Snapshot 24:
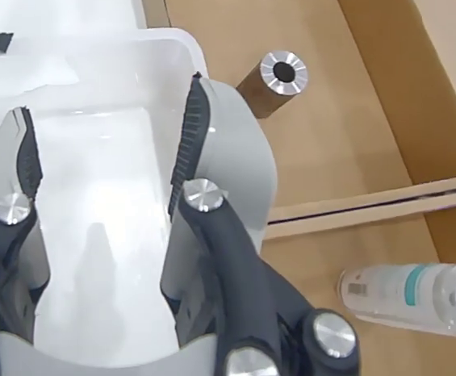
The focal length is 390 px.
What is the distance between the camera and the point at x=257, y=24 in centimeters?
36.2 cm
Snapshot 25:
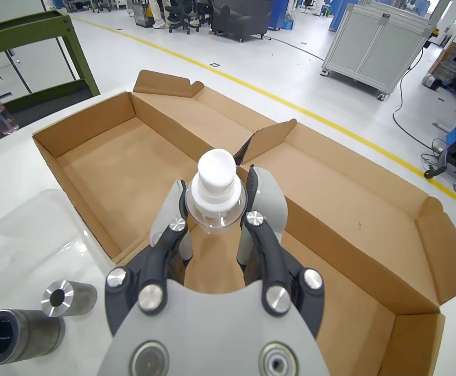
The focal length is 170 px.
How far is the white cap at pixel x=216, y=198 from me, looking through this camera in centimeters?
9.0 cm
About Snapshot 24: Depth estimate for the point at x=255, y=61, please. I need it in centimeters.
35.2 cm
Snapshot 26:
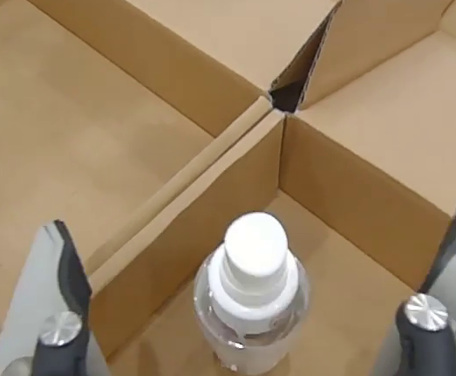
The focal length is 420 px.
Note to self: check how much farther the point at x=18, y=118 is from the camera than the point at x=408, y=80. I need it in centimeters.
4.6 cm
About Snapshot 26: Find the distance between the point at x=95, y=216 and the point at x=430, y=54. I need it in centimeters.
25.3 cm
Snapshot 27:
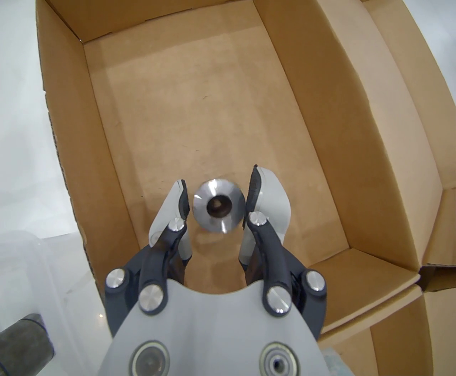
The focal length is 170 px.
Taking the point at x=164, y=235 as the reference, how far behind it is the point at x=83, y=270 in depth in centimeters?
7.9 cm
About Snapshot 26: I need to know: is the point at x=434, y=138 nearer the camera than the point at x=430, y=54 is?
yes
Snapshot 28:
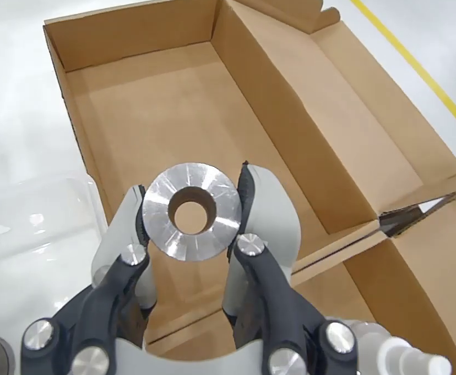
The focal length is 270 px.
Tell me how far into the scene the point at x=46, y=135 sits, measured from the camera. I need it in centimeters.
27.2 cm
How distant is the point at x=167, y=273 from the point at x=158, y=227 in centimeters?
15.0 cm
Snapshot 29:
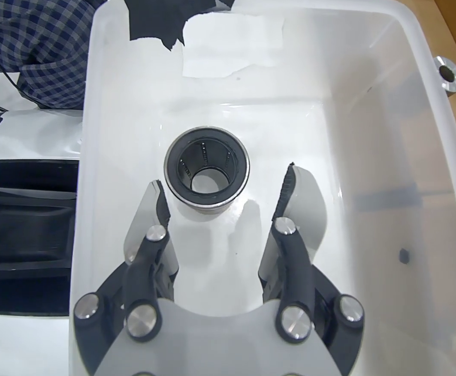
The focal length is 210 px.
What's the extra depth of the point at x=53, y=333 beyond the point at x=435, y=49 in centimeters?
13.6 cm
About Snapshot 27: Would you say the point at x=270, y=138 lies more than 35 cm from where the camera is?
no
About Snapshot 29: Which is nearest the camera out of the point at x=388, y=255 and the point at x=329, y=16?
the point at x=329, y=16
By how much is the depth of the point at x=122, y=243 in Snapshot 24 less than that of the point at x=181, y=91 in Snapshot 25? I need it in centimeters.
20.5 cm
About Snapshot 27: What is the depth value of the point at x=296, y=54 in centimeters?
15.4 cm
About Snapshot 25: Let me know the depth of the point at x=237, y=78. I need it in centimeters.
202.5 cm
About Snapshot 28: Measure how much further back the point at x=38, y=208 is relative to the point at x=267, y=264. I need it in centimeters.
9.3 cm
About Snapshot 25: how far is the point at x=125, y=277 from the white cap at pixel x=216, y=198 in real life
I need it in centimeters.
5.2 cm
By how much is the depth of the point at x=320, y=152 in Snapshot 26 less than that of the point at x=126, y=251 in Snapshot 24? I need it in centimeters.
7.6 cm
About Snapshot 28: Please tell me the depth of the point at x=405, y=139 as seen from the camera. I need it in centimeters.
39.1 cm
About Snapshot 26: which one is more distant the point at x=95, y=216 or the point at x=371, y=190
the point at x=95, y=216
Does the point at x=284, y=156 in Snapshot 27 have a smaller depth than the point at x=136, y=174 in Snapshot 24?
yes
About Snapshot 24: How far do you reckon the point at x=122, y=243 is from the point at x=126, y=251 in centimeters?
0.6 cm
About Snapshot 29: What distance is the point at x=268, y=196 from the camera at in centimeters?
19.1 cm
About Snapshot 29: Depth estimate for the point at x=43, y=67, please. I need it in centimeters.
34.0 cm
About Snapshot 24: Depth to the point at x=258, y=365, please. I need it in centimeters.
6.6 cm
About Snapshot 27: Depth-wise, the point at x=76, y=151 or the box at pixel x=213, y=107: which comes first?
the point at x=76, y=151
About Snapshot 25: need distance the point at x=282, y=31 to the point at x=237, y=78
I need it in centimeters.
344.9 cm
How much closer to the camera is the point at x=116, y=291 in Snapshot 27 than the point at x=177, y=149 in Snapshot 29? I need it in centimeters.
6.2 cm
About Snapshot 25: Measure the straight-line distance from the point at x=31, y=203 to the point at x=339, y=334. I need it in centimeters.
41.8 cm
